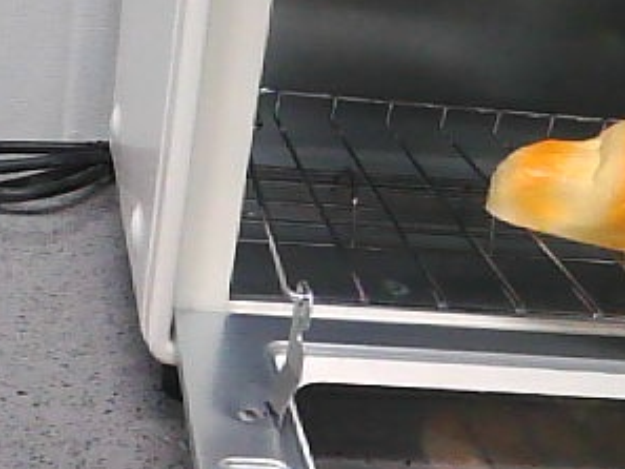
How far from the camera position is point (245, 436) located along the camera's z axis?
0.282 m

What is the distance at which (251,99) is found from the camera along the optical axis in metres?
0.312

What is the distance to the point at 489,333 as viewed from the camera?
0.360 m

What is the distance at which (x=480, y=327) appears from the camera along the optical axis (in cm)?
36.4

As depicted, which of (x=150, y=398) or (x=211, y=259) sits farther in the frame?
(x=150, y=398)

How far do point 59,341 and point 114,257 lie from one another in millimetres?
83

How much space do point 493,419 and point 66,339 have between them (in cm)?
16.2

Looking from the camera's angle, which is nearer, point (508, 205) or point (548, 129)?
point (508, 205)

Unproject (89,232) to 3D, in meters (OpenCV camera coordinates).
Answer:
(-0.107, -0.001, 0.489)

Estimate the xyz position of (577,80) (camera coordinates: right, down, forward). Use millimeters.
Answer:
(142, -83, 586)

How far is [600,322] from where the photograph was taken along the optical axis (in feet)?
1.254

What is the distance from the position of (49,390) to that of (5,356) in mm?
28

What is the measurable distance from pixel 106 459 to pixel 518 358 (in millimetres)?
138

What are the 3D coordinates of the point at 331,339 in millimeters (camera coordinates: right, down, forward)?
(6, 34, 338)

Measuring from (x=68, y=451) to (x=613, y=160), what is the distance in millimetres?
195

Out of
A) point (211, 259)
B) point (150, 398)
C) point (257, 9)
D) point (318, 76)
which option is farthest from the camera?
point (318, 76)

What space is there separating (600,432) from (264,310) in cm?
13.5

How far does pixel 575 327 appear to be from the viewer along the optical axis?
376 mm

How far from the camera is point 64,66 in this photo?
0.584 meters

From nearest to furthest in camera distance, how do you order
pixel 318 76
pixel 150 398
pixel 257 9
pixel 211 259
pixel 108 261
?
pixel 257 9 → pixel 211 259 → pixel 150 398 → pixel 108 261 → pixel 318 76

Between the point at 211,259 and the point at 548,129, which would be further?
the point at 548,129

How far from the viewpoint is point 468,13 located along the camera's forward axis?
0.558m

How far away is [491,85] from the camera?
22.72 inches
